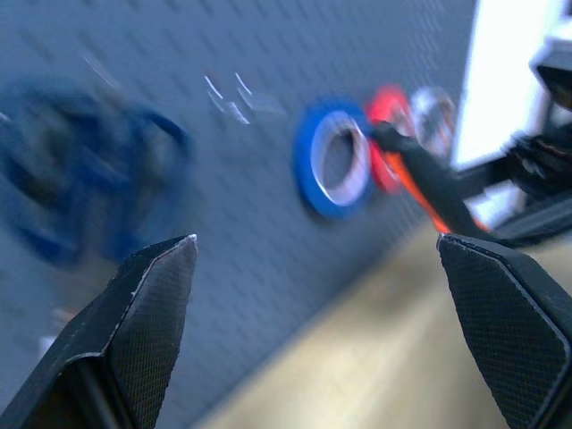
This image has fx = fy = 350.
[request] Need to know the nearer one: the surface at 345,345 or the surface at 312,188.
[reply] surface at 312,188
[request] Need to know the nearer one: the surface at 356,50 or the surface at 77,58.
[reply] surface at 77,58
[request] Need to know the nearer one: the surface at 200,47 or the surface at 360,70.
[reply] surface at 200,47
[request] How far is the surface at 335,29 from where the picture was taken (centimeters)? Just the number.
[reply] 33.0
[request] Could you work out the distance between the surface at 360,70 and the surface at 312,188 (centimeters)? Just the number.
[reply] 15.3
